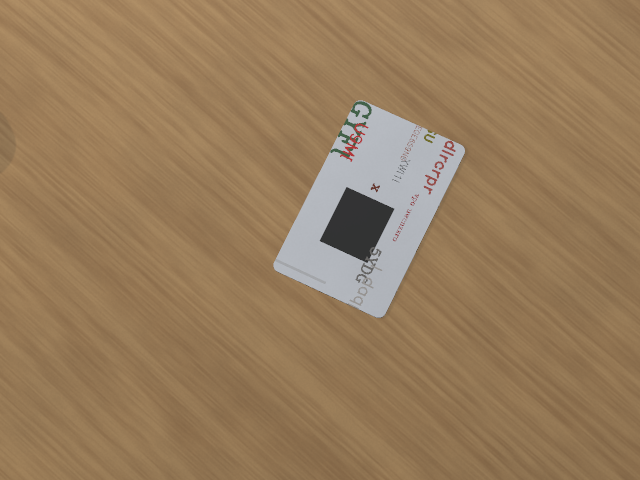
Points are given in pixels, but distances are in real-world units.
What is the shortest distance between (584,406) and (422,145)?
136mm

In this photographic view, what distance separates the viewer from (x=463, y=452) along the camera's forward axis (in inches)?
46.90

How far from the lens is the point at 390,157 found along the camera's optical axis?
122.6 centimetres

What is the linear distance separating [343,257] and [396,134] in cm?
6.0

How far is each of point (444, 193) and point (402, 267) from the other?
3.8 centimetres

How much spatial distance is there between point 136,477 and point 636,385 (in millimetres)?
218

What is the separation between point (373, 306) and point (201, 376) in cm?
8.0

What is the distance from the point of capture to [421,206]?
47.99 inches

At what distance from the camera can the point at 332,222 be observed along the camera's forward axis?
122.0 centimetres

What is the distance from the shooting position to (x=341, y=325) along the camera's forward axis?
3.966ft

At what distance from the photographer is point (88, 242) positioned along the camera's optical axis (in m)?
1.225

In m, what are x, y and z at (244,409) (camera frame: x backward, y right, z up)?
(-1.202, -0.033, -0.073)

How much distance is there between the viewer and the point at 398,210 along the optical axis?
1.219 metres

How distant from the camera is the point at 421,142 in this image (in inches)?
48.28

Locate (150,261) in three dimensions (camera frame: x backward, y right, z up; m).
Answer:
(-1.221, -0.074, -0.009)

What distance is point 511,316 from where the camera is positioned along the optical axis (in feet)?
3.953

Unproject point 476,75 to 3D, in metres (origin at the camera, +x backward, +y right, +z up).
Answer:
(-1.233, 0.069, 0.073)

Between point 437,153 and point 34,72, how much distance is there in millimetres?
184
